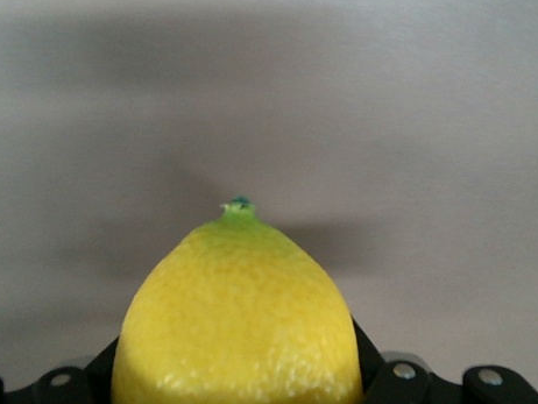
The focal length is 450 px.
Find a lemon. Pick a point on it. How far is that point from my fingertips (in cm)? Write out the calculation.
Where the fingertips would meet: pixel (246, 319), depth ~ 16.4 cm
Lemon: pixel (239, 340), depth ~ 9.4 cm
Forward = object depth - fingertip depth = 9.4 - 16.4 = -7.0 cm
Right of the fingertips ~ 0.3 cm
Down from the fingertips ~ -2.1 cm
Distance = sqrt(forward**2 + right**2 + down**2) = sqrt((-7.0)**2 + 0.3**2 + (-2.1)**2) = 7.3 cm
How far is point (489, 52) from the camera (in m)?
0.17
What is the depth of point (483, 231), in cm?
19.7
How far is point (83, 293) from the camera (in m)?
0.21
